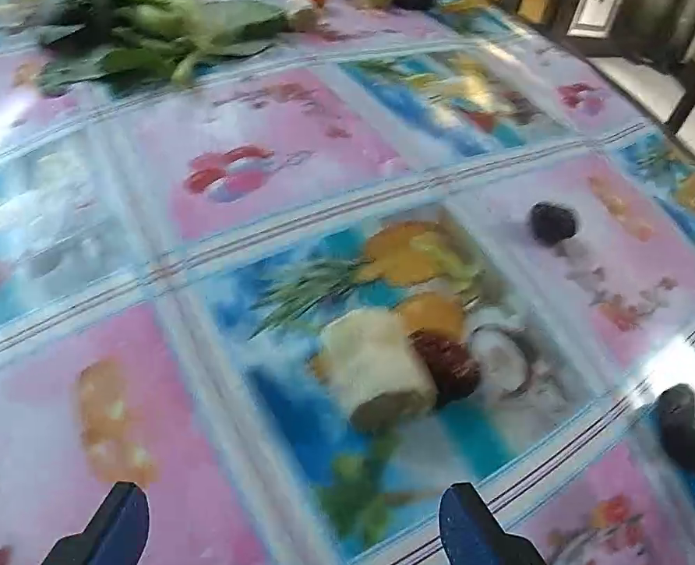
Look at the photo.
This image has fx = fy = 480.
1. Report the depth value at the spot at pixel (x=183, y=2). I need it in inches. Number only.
11.7
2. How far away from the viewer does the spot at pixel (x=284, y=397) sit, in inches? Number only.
6.7
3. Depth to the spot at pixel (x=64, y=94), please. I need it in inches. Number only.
10.8
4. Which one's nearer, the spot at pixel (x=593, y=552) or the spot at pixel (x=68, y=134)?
spot at pixel (x=593, y=552)
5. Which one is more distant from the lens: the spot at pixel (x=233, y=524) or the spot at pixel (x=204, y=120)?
spot at pixel (x=204, y=120)
